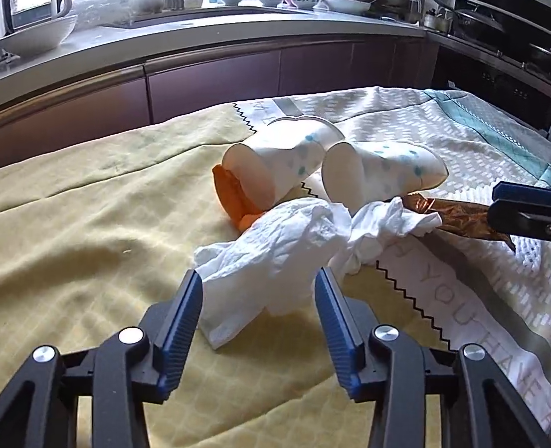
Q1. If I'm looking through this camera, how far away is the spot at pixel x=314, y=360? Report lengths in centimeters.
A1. 15

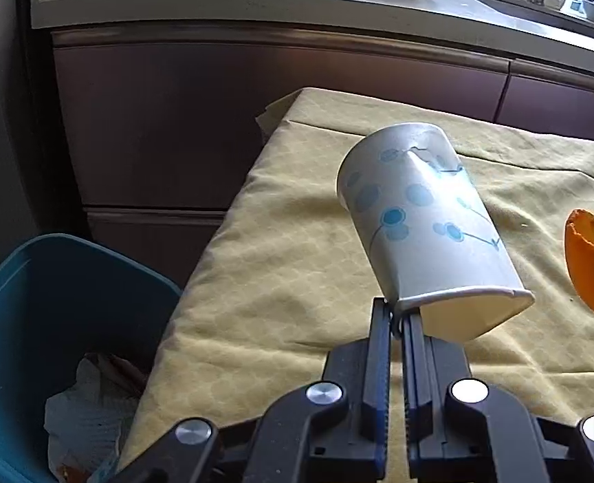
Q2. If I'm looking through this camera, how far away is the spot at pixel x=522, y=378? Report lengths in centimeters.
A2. 20

